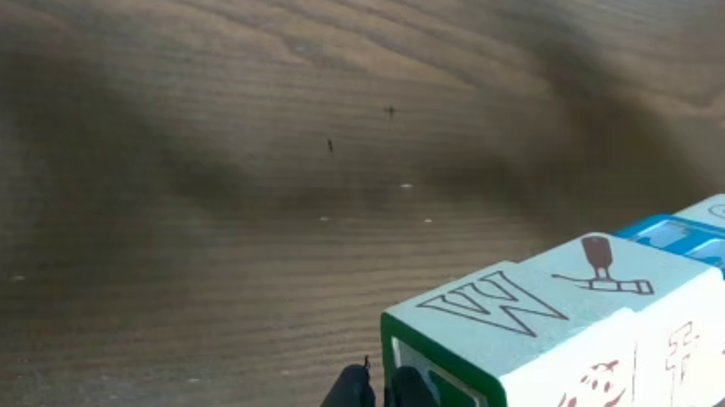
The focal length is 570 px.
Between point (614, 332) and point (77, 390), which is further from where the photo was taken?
point (77, 390)

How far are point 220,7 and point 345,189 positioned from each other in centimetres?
8.5

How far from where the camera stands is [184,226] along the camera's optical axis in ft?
0.62

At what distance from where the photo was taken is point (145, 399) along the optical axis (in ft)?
0.55

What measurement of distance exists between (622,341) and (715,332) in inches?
1.26

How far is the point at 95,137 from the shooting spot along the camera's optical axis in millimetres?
182

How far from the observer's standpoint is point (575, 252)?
0.12m

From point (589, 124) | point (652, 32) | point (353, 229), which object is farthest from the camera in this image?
point (652, 32)

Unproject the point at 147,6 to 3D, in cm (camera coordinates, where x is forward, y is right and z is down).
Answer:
(20.4, -7.7, -7.1)

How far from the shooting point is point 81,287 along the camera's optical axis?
0.551 ft

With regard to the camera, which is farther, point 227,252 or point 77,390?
point 227,252

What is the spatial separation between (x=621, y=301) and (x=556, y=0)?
0.972 ft

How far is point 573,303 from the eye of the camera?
0.315 feet

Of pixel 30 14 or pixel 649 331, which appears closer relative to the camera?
pixel 649 331

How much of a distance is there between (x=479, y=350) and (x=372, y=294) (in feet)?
0.44

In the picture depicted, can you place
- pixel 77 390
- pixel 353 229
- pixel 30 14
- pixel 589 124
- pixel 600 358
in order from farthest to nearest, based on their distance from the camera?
1. pixel 589 124
2. pixel 353 229
3. pixel 30 14
4. pixel 77 390
5. pixel 600 358

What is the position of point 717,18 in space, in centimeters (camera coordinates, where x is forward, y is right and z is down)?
(46.8, 30.4, -15.9)

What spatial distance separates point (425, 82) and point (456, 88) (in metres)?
0.02

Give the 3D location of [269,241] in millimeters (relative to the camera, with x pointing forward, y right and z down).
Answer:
(202, -32, 14)

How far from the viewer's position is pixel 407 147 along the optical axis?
0.25m

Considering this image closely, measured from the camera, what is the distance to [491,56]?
0.969 feet

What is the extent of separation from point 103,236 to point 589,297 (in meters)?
0.14

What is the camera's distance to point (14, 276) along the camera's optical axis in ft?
0.53
